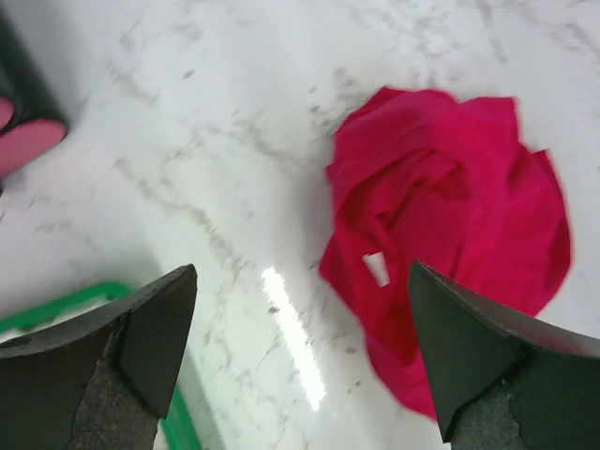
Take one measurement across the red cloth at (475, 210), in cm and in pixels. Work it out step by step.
Real size ~ 22.6 cm
Edge pixels: (339, 296), (550, 164)
Apparent size = sqrt((550 - 339)**2 + (296 - 164)**2) = 249 px
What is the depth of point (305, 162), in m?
0.361
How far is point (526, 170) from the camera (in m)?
0.320
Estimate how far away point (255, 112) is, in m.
0.363
